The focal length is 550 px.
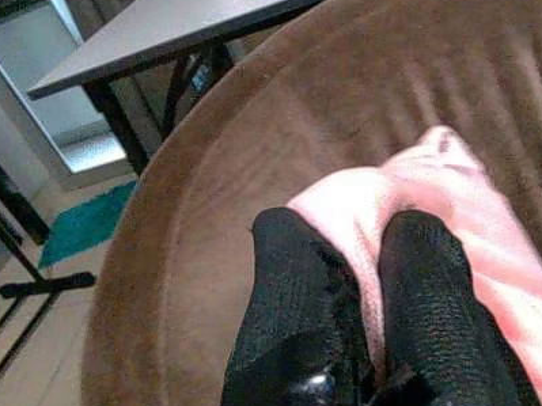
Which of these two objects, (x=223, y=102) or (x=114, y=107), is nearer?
(x=223, y=102)

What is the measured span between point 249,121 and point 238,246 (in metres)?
0.122

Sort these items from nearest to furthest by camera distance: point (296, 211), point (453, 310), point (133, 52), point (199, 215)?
point (453, 310), point (296, 211), point (199, 215), point (133, 52)

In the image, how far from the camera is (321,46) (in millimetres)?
536

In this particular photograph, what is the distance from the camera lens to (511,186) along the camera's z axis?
50.5cm

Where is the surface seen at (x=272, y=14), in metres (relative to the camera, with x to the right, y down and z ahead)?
(0.002, -0.235, 0.682)

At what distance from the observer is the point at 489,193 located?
13.6 cm

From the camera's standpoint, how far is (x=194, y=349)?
43.2cm

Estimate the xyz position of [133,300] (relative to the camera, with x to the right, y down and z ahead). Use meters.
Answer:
(-0.109, 0.078, 0.457)

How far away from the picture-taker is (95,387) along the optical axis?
446mm

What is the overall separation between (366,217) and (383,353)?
2.5 centimetres

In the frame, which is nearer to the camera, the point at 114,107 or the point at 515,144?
the point at 515,144

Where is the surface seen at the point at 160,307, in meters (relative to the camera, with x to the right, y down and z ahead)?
(-0.085, 0.082, 0.446)

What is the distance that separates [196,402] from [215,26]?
0.473 m

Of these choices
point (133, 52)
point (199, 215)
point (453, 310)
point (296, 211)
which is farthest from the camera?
point (133, 52)

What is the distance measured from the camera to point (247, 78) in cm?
55.2

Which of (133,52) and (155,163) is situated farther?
(133,52)

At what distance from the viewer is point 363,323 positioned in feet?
0.222

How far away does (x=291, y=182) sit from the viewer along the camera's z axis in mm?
501

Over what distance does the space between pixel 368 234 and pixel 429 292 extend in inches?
0.65

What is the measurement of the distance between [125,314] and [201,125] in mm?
190

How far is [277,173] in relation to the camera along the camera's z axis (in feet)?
1.644
